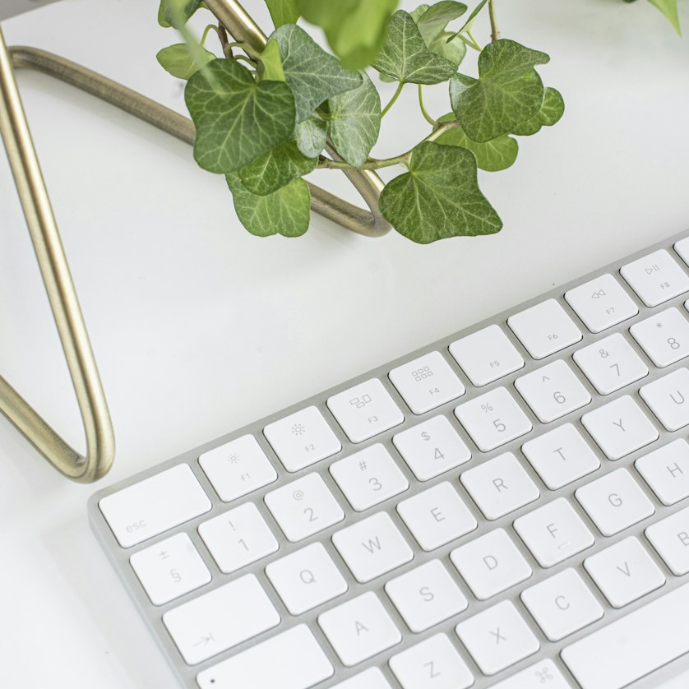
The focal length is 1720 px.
<question>does the camera sit more than 20 centimetres from the spot at 645,641
True or false?</question>
<answer>true</answer>
<question>how far is the keyboard key at 264,676 from the spot at 299,542 in real life</question>
<answer>3.7 centimetres</answer>
<question>does the a key at 220,619 sit further than 30 centimetres away from the lens
True or false?</question>
<answer>true</answer>
<question>Give me the depth of the keyboard key at 264,676.</question>
<answer>40.8 centimetres</answer>
<question>I'd like the distance from the camera to the spot at 103,224.</question>
<answer>50.3 centimetres</answer>
<question>So is the spot at 513,94 further from the camera than 20 centimetres, would you say? True or false?</question>
<answer>true</answer>
<question>how far away is the spot at 299,542 from the camera in this shot</question>
<answer>43.1 centimetres</answer>
<question>The spot at 645,641 and the a key at 220,619: distance?</question>
<answer>10.4 centimetres</answer>
